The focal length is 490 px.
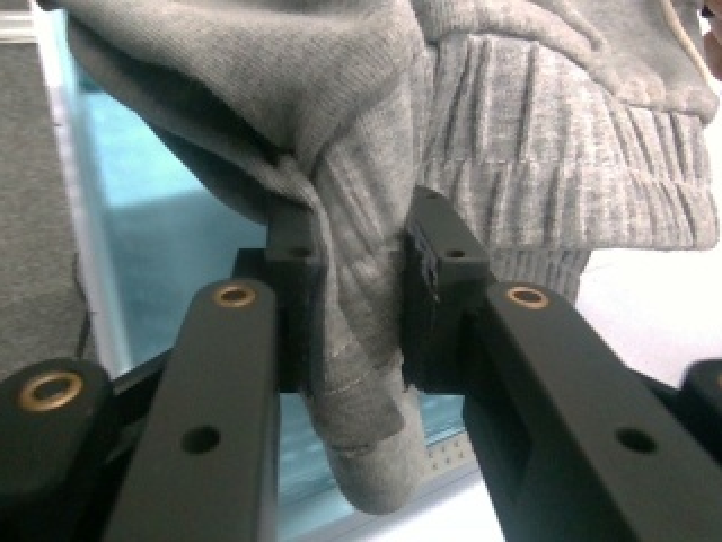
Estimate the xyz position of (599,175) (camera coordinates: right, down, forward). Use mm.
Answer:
(58, -24, 125)

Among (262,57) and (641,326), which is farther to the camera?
(641,326)

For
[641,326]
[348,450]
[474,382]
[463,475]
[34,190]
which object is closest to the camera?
[474,382]

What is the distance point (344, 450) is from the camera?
4.24 inches

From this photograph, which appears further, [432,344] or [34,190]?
[34,190]

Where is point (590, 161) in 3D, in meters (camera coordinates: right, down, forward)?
(0.056, -0.027, 0.125)

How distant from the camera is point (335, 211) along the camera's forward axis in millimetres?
95

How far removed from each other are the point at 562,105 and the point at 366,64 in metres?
0.06

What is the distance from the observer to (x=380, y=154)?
0.308ft

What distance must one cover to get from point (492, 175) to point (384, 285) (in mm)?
47

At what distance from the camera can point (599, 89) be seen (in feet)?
0.44

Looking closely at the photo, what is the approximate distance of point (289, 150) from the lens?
9.6 cm

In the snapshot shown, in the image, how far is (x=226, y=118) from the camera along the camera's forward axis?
95 mm

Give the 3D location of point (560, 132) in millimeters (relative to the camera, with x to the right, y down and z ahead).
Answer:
(49, -34, 124)

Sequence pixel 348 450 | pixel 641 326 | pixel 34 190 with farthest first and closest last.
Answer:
pixel 34 190, pixel 641 326, pixel 348 450

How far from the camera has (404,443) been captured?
0.374ft

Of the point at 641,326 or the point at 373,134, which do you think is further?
the point at 641,326

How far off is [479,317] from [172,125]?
0.07 meters

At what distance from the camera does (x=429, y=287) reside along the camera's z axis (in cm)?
8.8

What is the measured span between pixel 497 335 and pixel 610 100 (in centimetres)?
9.4

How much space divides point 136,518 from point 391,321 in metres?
0.07

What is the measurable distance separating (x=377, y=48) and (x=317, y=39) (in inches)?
0.44

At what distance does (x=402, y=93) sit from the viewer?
0.311ft
